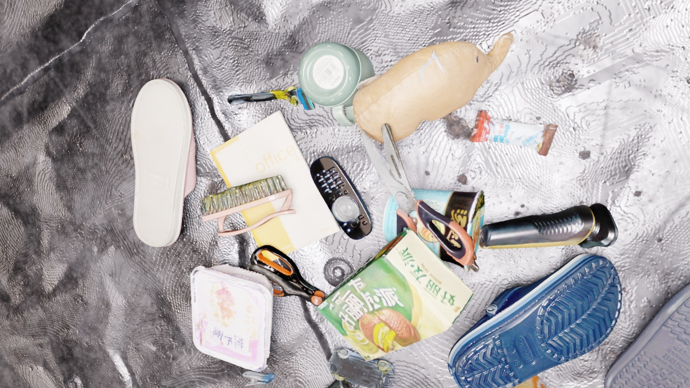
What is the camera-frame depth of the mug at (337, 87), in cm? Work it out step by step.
Edges: (362, 52), (334, 118)
Actual size across the view ~ 9.8 cm
Size in the image = sqrt((362 - 334)**2 + (118 - 52)**2) = 72 px
Focal length ~ 490 px
Distance = focal length * actual size / size in the image = 490 * 9.8 / 72 = 66.7 cm
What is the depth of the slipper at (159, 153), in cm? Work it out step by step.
Edges: (161, 79), (166, 246)
Actual size across the view ~ 27.3 cm
Size in the image = sqrt((166 - 161)**2 + (246 - 79)**2) = 167 px
Distance = focal length * actual size / size in the image = 490 * 27.3 / 167 = 80.1 cm
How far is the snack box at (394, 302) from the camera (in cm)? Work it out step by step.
Edges: (352, 347), (442, 260)
Actual size across the view ~ 16.7 cm
Size in the image = sqrt((442 - 352)**2 + (347 - 260)**2) = 125 px
Distance = focal length * actual size / size in the image = 490 * 16.7 / 125 = 65.5 cm
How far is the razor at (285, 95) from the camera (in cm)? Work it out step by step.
Edges: (227, 99), (314, 106)
Actual size across the view ~ 13.3 cm
Size in the image = sqrt((314 - 227)**2 + (106 - 99)**2) = 87 px
Distance = focal length * actual size / size in the image = 490 * 13.3 / 87 = 74.9 cm
